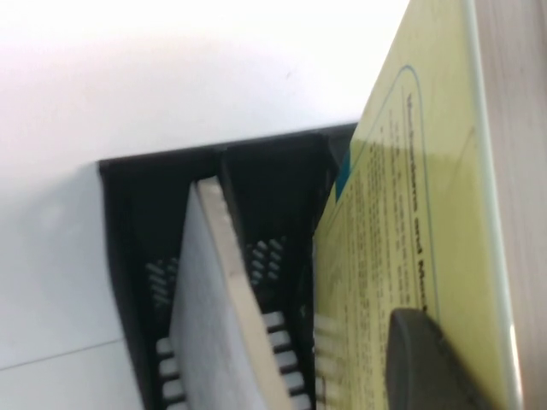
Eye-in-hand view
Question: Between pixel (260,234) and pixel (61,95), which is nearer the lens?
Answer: pixel (61,95)

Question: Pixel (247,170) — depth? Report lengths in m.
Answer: 0.384 metres

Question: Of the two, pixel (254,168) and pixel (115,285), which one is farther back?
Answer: pixel (254,168)

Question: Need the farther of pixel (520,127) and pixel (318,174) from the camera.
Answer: pixel (318,174)

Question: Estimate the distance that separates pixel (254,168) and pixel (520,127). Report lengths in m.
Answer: 0.299 metres

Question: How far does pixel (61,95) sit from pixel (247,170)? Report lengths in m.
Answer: 0.138 metres

